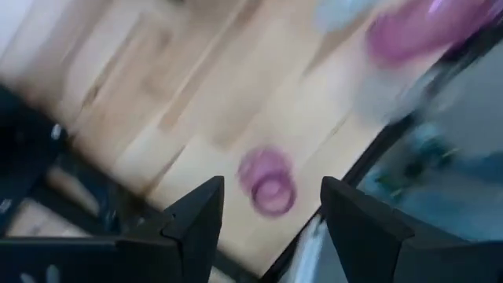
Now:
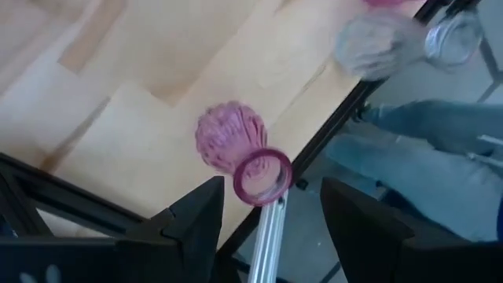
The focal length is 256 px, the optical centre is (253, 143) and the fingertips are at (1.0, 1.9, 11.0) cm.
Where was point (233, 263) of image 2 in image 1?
out of view
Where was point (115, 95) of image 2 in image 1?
[188, 144]
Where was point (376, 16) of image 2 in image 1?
[385, 76]
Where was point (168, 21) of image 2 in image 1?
[225, 93]
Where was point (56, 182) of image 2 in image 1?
[149, 204]
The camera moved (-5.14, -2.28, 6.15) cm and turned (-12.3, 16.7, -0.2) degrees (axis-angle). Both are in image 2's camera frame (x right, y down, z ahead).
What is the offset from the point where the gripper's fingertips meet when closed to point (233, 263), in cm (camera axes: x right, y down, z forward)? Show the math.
Match in image 1: out of view, so can't triangulate
Estimated depth ≈ 28.6 cm
Right of the camera ≈ -2.3 cm
Down from the camera ≈ 13.6 cm
From the fingertips = (right, down, depth) - fingertips = (-2.3, 13.6, 28.6) - (1.0, 1.9, 11.0) = (-3.3, 11.7, 17.6) cm
Between the fingers? no
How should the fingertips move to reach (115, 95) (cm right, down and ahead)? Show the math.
Match in image 1: (188, 144)
Lens distortion: small, but the point shifts too little to triangulate reliably
Estimated depth ≈ 21.0 cm
Right of the camera ≈ -11.5 cm
Down from the camera ≈ -4.0 cm
From the fingertips = (right, down, depth) - fingertips = (-11.5, -4.0, 21.0) - (1.0, 1.9, 11.0) = (-12.5, -5.9, 10.0) cm
Between the fingers? no
